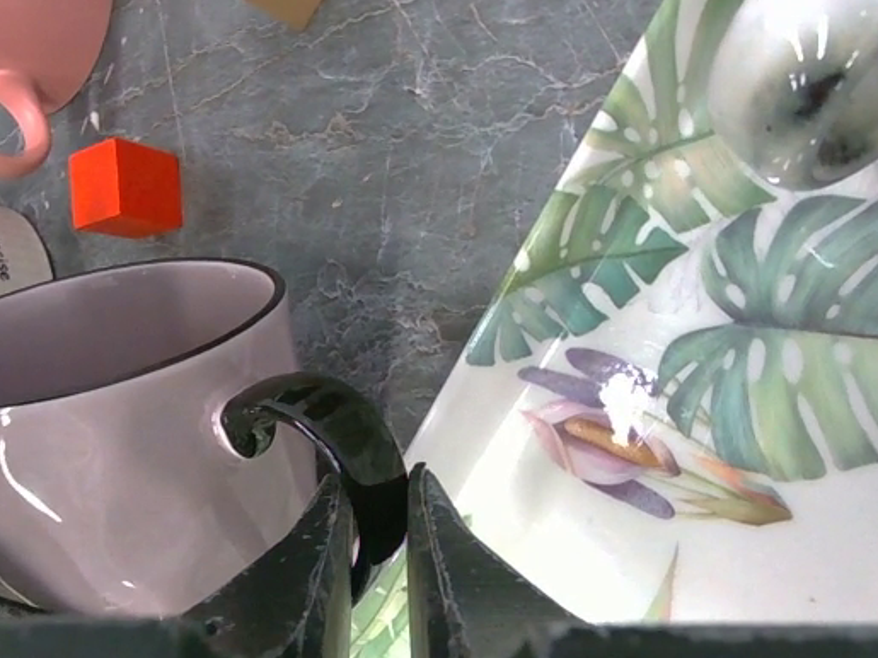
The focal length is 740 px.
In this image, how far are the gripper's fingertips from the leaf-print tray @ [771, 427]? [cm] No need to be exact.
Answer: around 8 centimeters
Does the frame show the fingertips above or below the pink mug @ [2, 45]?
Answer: below
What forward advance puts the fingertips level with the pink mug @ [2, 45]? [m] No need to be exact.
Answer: around 0.17 meters
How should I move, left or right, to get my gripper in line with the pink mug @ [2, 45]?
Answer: left
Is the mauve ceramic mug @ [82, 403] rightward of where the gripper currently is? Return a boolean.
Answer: false
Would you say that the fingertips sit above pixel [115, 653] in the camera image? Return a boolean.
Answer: true
